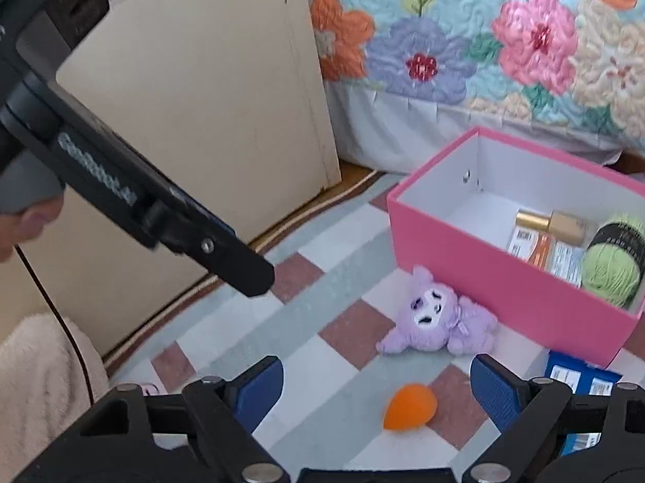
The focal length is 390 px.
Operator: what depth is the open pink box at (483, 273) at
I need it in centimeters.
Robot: I'd estimate 38.0 cm.
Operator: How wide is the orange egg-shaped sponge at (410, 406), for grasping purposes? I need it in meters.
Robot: About 0.047 m.
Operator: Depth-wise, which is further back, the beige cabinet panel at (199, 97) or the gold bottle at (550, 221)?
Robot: The more distant is the gold bottle.
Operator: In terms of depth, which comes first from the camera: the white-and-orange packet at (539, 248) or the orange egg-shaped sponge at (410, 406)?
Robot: The closer one is the orange egg-shaped sponge.
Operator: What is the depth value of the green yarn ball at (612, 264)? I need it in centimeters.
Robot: The depth is 36.0 cm.
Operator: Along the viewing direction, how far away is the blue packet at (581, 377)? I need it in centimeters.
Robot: It's roughly 33.7 cm from the lens.
